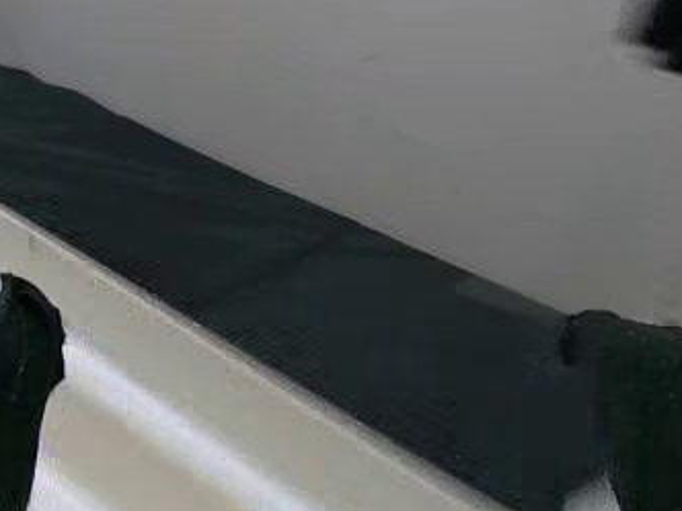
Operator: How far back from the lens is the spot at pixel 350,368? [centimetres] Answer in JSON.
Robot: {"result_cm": 37.2}
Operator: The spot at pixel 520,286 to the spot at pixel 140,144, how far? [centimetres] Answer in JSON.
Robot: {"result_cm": 27.5}
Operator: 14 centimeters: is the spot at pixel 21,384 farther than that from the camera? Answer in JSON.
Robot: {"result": false}
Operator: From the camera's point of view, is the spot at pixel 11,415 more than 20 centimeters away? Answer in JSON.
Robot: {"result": false}
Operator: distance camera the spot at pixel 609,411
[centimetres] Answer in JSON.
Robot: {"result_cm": 9.8}
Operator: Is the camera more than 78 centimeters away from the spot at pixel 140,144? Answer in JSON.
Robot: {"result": false}
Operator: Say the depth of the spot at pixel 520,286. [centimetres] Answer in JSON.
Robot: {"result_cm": 53.6}
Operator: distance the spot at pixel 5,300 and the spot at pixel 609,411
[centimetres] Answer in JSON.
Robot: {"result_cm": 6.9}
